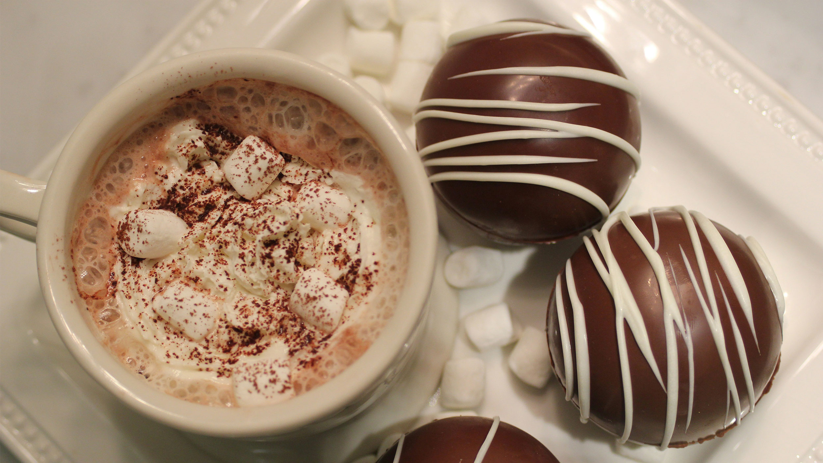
The straight-line distance between the chocolate sphere @ x=666, y=328 and the mug rim @ x=178, y=85 is 13.2 centimetres.
The distance between the camera and the hot chocolate drink comes out to 15.7 centimetres.
From the look of it, the chocolate sphere @ x=666, y=328 is 16.3 centimetres from the camera.
Pixel x=62, y=394 sits 20.5 centimetres from the camera.
Of pixel x=206, y=129 and pixel x=512, y=379, the shallower in depth is pixel x=206, y=129.
Measured from the camera, the mug rim is 15.4 centimetres away.
Taking depth into account, pixel x=267, y=186 and the hot chocolate drink @ x=242, y=245 are 1.6 centimetres apart.
Pixel x=267, y=186 sits 16.3 centimetres from the camera.
